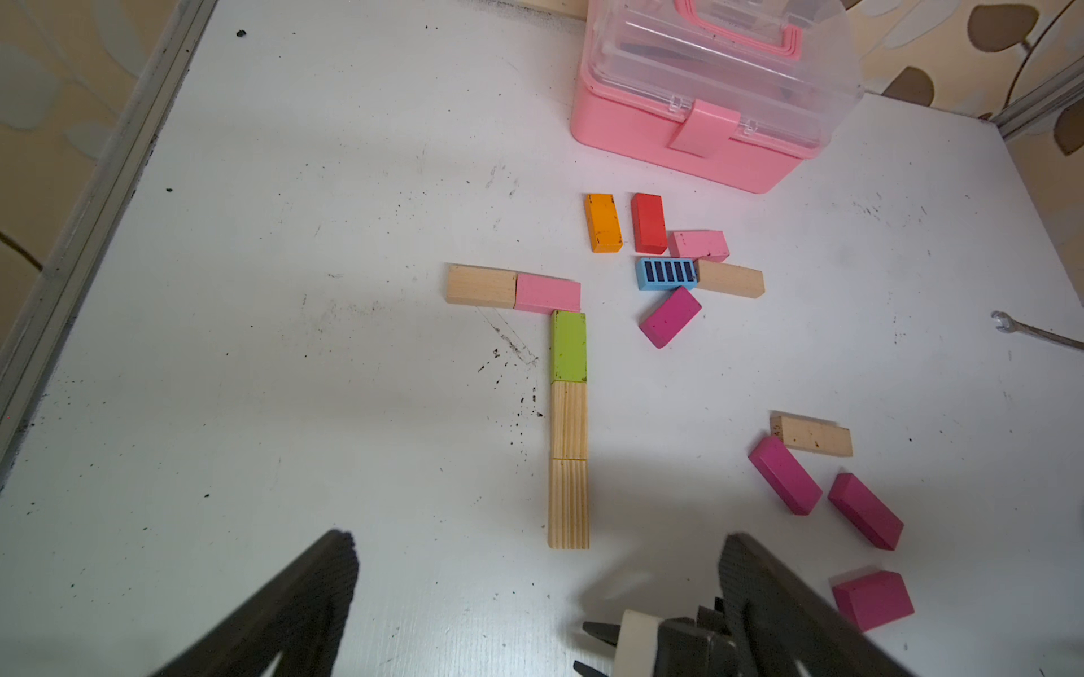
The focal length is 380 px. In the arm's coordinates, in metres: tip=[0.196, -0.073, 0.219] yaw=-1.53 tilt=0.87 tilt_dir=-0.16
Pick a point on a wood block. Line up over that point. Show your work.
Wood block: pixel (481, 286)
Going straight down, the gripper lands at: (479, 513)
Gap right in the image ≈ -0.009 m
Gap up in the image ≈ 0.172 m
Image right, in the arm's axes = (cos(yaw), sin(yaw)) = (cos(-1.53), sin(-1.53)) = (0.041, -0.999)
Image up, in the arm's axes = (-sin(yaw), cos(yaw)) = (0.999, 0.041)
Move = gap right · image right + gap up · image up = -0.009 · (0.041, -0.999) + 0.172 · (0.999, 0.041) = (0.171, 0.016) m
Target = tip + move = (0.196, -0.073) + (0.171, 0.016) = (0.367, -0.057) m
Distance to move = √(0.171² + 0.016²) = 0.172 m
Lined up before the move (within 0.02 m)? 0.172 ≥ 0.02, so no
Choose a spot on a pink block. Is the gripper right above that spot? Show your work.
Pink block: pixel (549, 294)
Going straight down, the gripper lands at: (479, 513)
Gap right in the image ≈ 0.051 m
Gap up in the image ≈ 0.169 m
Image right, in the arm's axes = (cos(yaw), sin(yaw)) = (cos(-1.53), sin(-1.53)) = (0.041, -0.999)
Image up, in the arm's axes = (-sin(yaw), cos(yaw)) = (0.999, 0.041)
Move = gap right · image right + gap up · image up = 0.051 · (0.041, -0.999) + 0.169 · (0.999, 0.041) = (0.171, -0.044) m
Target = tip + move = (0.196, -0.073) + (0.171, -0.044) = (0.367, -0.117) m
Distance to move = √(0.171² + (-0.044)²) = 0.177 m
Lined up (within 0.02 m)? 0.177 ≥ 0.02, so no
